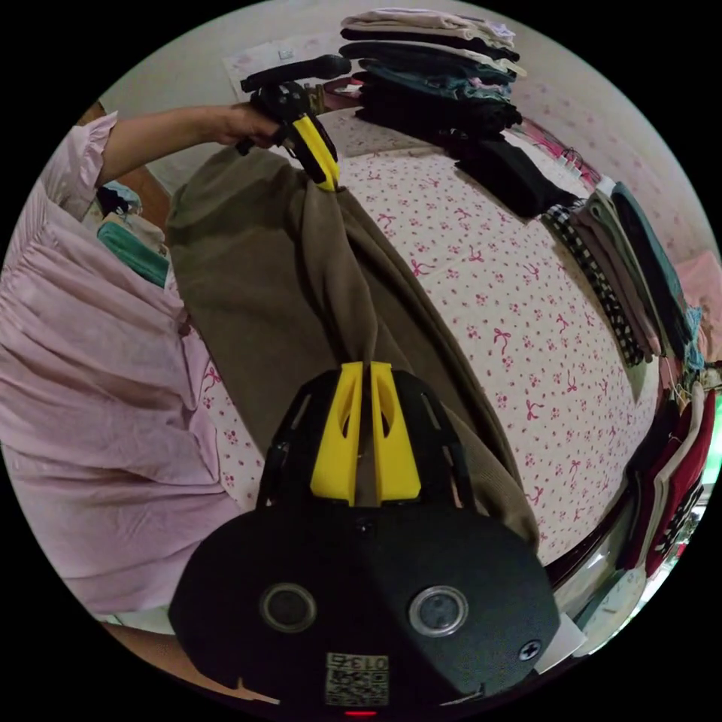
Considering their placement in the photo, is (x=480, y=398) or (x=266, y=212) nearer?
(x=480, y=398)

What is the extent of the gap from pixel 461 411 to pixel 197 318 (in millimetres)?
374

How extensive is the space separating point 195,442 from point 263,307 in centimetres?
21.5

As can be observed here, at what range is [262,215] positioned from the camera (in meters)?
0.270

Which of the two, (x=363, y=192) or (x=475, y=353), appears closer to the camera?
(x=475, y=353)

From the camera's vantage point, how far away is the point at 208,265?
0.261 m

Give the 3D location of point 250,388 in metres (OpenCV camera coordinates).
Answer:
(-0.133, 0.026, 0.229)

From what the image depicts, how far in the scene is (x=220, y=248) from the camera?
0.266 m

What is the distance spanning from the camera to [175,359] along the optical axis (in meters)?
0.237

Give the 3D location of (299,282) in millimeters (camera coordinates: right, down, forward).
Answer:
(-80, -106, 248)

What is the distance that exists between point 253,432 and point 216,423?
7.7 centimetres

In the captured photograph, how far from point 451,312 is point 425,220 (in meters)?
0.166

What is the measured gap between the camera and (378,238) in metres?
0.247

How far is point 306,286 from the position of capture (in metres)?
0.246

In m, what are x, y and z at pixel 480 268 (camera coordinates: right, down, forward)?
(0.175, -0.145, 0.265)

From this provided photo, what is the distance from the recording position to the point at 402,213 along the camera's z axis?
0.286 meters

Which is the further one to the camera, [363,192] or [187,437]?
[363,192]

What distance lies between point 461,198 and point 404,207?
124mm

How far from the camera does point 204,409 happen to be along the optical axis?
244mm

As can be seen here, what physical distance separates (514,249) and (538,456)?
33.0 cm

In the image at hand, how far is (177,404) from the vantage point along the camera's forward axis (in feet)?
0.762
